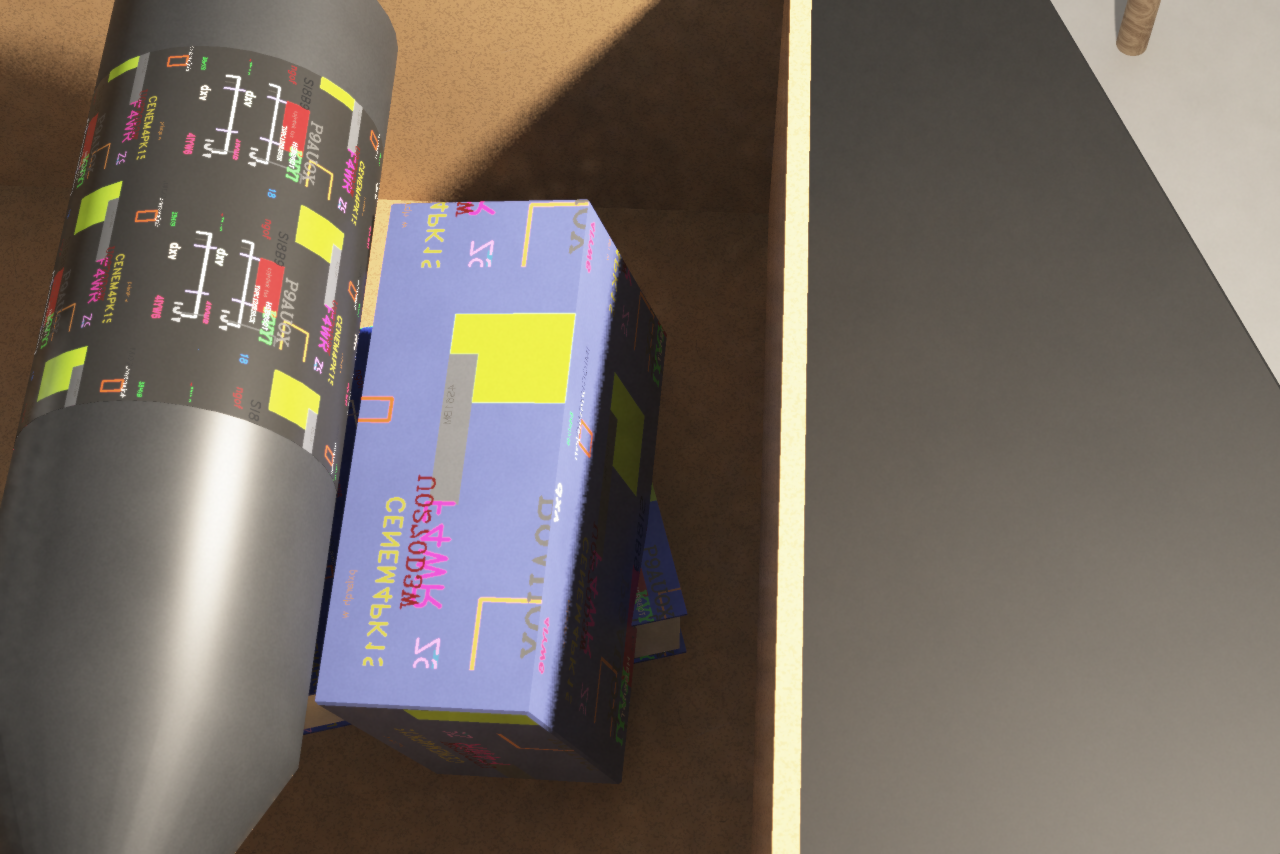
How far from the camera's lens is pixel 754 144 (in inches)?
27.99

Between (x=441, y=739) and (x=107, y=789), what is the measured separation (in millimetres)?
116

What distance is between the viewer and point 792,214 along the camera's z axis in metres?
0.536

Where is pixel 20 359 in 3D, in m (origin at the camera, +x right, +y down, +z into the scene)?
(-0.219, -0.024, 0.715)

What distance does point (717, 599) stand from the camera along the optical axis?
26.11 inches

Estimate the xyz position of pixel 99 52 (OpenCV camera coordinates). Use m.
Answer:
(-0.184, -0.128, 0.688)

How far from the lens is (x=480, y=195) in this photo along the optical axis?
0.745m

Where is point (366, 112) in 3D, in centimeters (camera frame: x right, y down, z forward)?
(-8.1, -9.3, 59.7)

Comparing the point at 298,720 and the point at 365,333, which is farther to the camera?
the point at 365,333

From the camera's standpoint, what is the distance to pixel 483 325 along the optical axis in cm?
57.2

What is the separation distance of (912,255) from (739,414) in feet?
0.313

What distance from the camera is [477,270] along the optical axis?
1.898 feet

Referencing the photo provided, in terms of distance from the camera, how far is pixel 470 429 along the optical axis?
22.09 inches

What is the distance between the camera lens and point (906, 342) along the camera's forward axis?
0.718 meters

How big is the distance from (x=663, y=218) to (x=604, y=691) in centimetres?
21.4

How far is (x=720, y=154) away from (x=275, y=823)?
0.277 metres

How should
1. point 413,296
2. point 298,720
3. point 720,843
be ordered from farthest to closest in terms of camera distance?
point 720,843, point 413,296, point 298,720

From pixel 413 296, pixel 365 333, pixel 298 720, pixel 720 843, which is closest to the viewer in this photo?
pixel 298 720

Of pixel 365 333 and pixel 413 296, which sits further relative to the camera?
pixel 365 333

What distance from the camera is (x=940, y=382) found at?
709 millimetres

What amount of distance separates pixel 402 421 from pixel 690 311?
7.14 inches

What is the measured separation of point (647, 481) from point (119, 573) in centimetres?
19.8

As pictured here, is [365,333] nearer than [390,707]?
No
